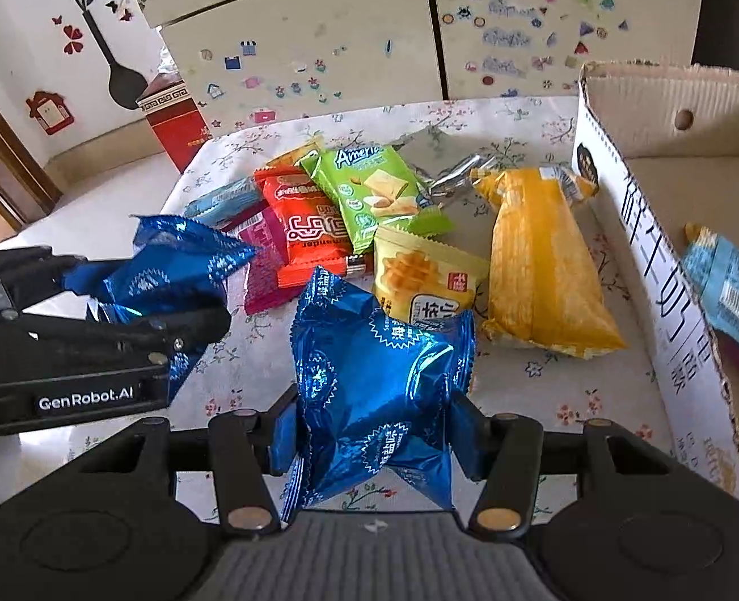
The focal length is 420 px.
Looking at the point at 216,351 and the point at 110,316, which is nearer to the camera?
the point at 110,316

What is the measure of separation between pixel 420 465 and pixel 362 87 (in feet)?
1.20

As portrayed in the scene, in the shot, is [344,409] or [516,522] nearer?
[516,522]

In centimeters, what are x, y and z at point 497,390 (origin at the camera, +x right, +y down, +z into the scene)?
(6.6, 4.6, 20.8)

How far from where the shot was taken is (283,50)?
348mm

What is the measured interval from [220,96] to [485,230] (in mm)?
317

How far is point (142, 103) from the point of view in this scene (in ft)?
1.89

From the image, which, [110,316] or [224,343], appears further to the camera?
[224,343]

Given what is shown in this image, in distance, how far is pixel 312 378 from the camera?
0.412 feet

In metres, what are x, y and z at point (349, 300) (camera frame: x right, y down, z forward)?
(-0.006, 0.000, 0.137)

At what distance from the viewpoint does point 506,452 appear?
7.7cm

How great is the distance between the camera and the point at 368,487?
0.643 ft

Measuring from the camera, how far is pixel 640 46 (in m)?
0.29

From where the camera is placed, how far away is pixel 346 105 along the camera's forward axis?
39.9cm

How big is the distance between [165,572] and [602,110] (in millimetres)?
316

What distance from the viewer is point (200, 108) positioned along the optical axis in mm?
410

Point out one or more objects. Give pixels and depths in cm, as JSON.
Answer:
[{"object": "floral cloth", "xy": [558, 381], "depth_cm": 20.2}, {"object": "green packet", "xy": [371, 194], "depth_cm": 24.9}, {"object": "cardboard box", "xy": [672, 103], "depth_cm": 22.3}, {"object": "silver wrapper", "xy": [456, 171], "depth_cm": 27.6}]
